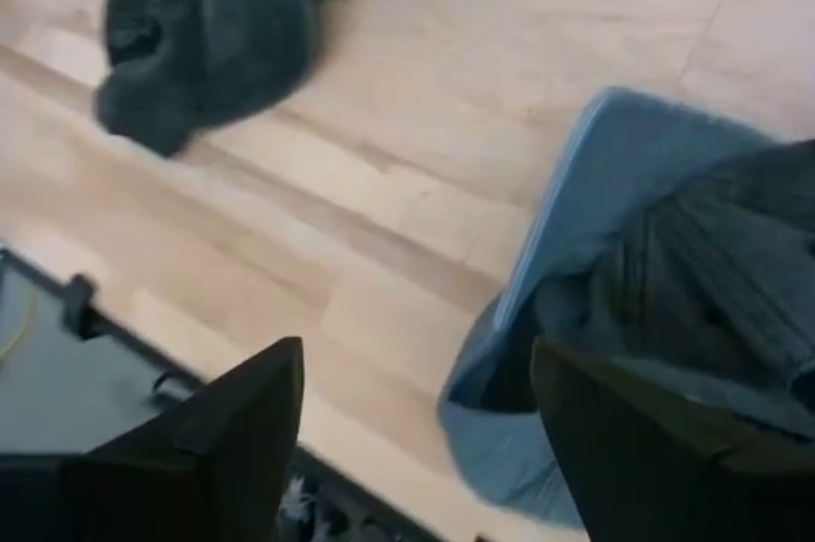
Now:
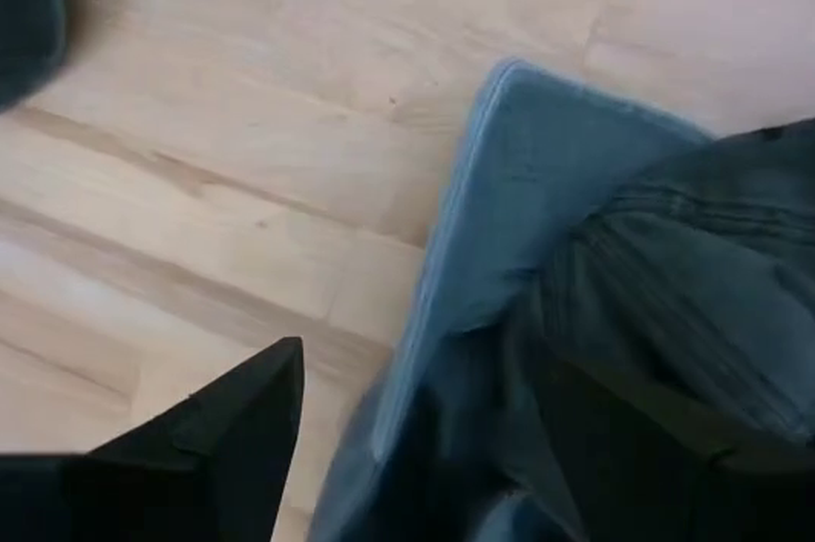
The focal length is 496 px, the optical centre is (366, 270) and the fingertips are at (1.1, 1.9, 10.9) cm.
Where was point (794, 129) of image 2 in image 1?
out of view
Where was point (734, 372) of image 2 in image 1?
[764, 312]
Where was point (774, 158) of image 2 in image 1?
out of view
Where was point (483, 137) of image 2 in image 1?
[581, 141]
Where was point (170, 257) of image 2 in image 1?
[361, 212]
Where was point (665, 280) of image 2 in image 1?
[716, 244]
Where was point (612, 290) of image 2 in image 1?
[676, 249]
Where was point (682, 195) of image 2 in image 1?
[741, 184]
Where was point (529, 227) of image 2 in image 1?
[618, 202]
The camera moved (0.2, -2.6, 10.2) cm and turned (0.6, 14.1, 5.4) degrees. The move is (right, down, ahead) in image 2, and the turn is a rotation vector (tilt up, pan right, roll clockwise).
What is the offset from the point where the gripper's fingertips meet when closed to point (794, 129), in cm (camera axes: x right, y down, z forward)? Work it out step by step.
In image 1: out of view, so can't triangulate
Estimated depth ~ 17.2 cm
Right of the camera ~ 15.1 cm
Down from the camera ~ -5.0 cm
Offset = (right, down, depth) - fingertips = (15.1, -5.0, 17.2) - (1.1, 1.9, 10.9) = (14.0, -6.9, 6.3) cm
Between the fingers? no
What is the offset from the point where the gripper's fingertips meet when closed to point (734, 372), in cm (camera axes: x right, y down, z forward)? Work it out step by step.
In image 1: (764, 312)
Lens distortion: small
With the camera's turn undone = (764, 312) rotated by (-0.6, -14.1, -5.4) degrees = (596, 284)
Shift in x = 596 - 734 = -138 px
Pixels from centre = 596 - 366 = 230 px
Depth = (focal length * move right - pixels from centre * move ahead) / shift = (496 * 0.2 - 230 * 10.2) / (-138) = (99.2 - 2346) / (-138) = -2246.8 / (-138) = 16.3 cm
Right of the camera ~ 12.3 cm
Down from the camera ~ 3.4 cm
Offset = (right, down, depth) - fingertips = (12.3, 3.4, 16.3) - (1.1, 1.9, 10.9) = (11.2, 1.5, 5.4) cm
Between the fingers? no
